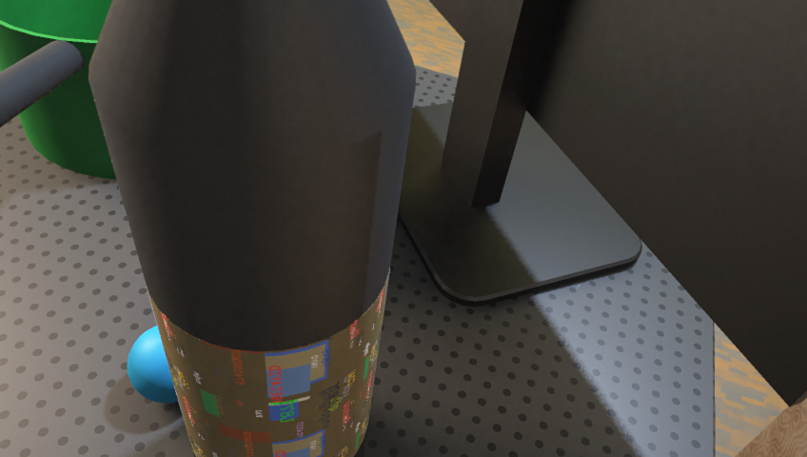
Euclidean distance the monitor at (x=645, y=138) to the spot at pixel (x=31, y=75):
13.3 inches
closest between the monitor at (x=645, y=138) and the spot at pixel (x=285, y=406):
the spot at pixel (x=285, y=406)
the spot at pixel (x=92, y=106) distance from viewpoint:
16.6 inches
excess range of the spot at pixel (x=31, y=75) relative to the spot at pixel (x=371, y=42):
7.7 inches
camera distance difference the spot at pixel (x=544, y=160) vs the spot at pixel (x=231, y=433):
11.4 inches
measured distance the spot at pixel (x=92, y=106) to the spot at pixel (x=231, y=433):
11.2 inches
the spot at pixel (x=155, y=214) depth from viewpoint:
6.4 inches
